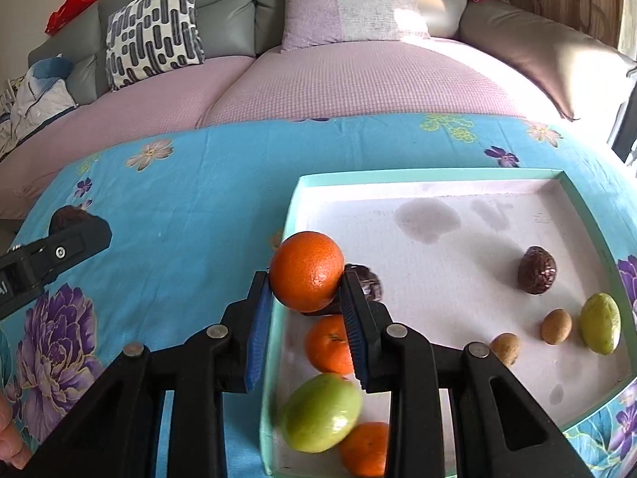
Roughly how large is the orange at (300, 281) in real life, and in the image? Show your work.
Actual size ≈ 3.4 cm
Edges: (291, 309), (319, 232)
Apparent size = √((319 − 291)² + (309 − 232)²) = 82 px
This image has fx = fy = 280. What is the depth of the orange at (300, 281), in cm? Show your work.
Distance from the camera = focal length × actual size ÷ apparent size = 280 × 3.4 ÷ 82 = 11.6 cm
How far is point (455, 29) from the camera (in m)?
0.684
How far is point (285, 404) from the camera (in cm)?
12.8
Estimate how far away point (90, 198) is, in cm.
33.3
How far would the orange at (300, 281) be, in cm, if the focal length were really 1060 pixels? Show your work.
Distance from the camera = focal length × actual size ÷ apparent size = 1060 × 3.4 ÷ 82 = 44.0 cm
